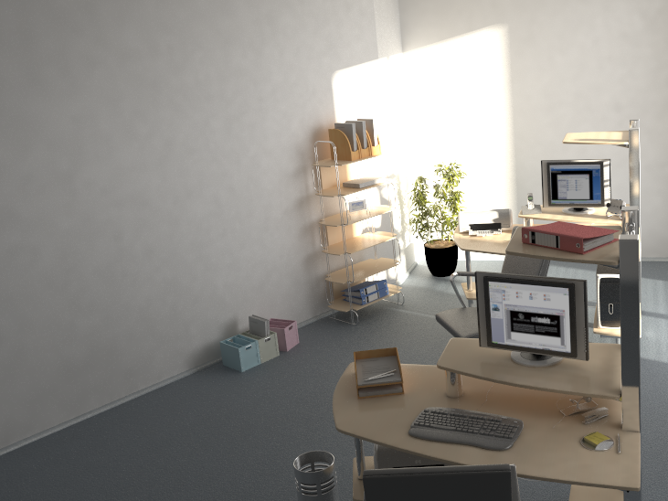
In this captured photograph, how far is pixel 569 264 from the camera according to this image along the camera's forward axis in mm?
7817

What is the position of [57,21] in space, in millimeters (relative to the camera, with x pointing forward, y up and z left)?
(5233, 1472, 1777)

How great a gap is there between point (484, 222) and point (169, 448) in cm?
300

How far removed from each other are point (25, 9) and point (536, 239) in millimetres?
3548

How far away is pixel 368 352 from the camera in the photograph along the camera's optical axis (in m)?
4.19

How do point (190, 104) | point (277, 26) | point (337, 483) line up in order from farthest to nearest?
point (277, 26), point (190, 104), point (337, 483)

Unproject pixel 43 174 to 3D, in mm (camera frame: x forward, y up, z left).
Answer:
(5315, 496, 1881)

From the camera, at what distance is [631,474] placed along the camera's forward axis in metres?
3.07

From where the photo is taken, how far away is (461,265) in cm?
815

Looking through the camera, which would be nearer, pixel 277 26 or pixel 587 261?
pixel 587 261

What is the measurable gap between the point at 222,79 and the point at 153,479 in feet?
9.66

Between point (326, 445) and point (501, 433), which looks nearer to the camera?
point (501, 433)

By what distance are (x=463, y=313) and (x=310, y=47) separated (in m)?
2.68

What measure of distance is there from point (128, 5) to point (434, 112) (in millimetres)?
3451

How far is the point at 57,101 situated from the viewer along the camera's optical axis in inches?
209

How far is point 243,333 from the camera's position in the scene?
21.2 feet

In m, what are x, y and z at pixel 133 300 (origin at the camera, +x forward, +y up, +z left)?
(5.89, -0.36, 1.43)

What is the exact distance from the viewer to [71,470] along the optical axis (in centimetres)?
507

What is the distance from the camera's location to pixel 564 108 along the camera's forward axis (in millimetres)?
7551

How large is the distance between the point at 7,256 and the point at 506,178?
4.71 meters

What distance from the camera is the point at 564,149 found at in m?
7.66

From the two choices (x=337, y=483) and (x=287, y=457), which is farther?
(x=287, y=457)

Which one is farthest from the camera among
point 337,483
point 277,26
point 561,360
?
point 277,26
